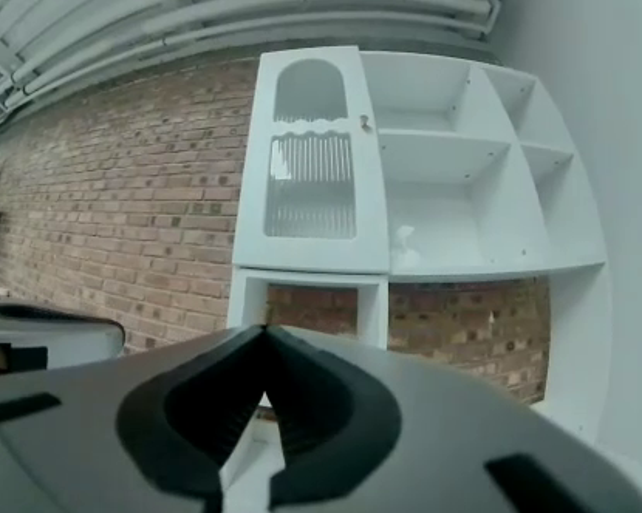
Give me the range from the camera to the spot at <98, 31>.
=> 55.9 cm
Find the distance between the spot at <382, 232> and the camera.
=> 44.7 cm
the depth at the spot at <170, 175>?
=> 77.5 cm
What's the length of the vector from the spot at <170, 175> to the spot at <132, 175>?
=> 21.8 cm
